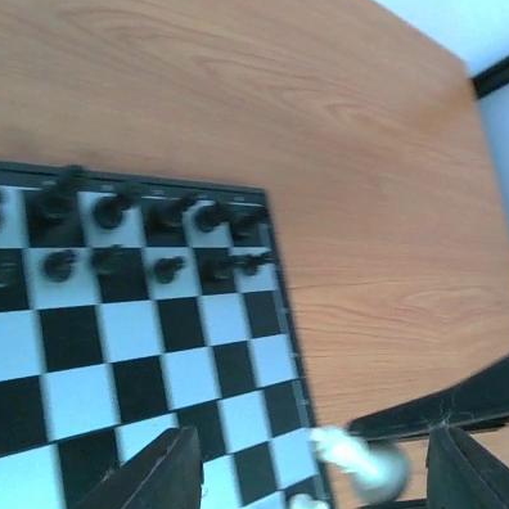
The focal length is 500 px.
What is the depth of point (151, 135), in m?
0.337
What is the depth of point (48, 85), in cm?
29.6
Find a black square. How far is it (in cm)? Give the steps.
Location: (68, 327)
Edge pixels: (66, 307), (75, 366)
Apparent size = √((75 - 66)² + (366 - 307)²) = 60 px
Physical size ≈ 3.0 cm
Depth = focal length × physical size / apparent size = 500 × 3.0 / 60 = 25.0 cm
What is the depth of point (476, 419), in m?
0.140
